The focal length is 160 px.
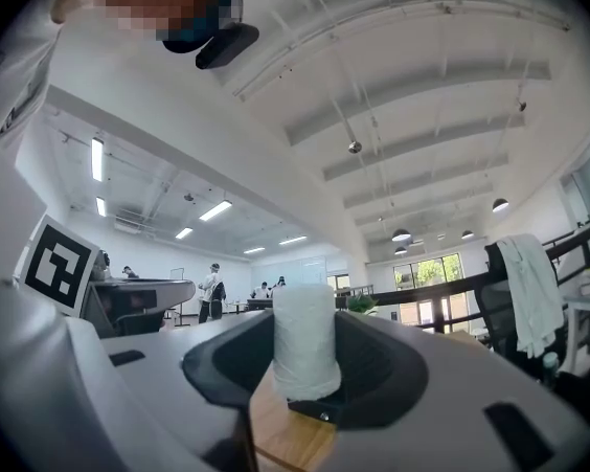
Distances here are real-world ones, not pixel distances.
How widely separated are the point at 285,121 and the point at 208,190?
2708 millimetres

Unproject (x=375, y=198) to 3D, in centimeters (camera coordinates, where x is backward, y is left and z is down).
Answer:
(-406.6, -224.0, -106.6)

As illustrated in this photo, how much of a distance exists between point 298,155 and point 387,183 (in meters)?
2.504

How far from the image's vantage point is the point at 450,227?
4.641 metres

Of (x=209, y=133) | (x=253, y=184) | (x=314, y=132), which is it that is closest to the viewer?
(x=209, y=133)

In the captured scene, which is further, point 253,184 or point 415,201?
point 415,201

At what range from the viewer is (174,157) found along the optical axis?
113.7cm

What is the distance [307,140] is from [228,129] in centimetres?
145.7

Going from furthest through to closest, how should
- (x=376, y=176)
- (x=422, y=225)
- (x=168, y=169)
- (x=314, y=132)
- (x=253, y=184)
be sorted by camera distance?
(x=422, y=225) > (x=376, y=176) > (x=168, y=169) > (x=314, y=132) > (x=253, y=184)

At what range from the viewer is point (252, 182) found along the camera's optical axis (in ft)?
5.748

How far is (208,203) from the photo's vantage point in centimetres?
441.3

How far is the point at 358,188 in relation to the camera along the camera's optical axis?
4.106 metres

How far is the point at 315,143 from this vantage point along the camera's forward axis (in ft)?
9.043

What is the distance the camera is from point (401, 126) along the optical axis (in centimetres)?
221.2

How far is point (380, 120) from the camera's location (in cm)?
217.6

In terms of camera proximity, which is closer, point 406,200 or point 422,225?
point 406,200

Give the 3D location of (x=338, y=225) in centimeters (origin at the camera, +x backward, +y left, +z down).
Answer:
(-395.1, -111.3, -27.1)

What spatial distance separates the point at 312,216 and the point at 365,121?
1.942 metres

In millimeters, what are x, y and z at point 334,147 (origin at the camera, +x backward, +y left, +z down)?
(-2854, -769, -1780)

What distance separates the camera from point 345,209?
4.743 meters

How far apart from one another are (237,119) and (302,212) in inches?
65.32

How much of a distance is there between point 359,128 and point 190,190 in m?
4.209
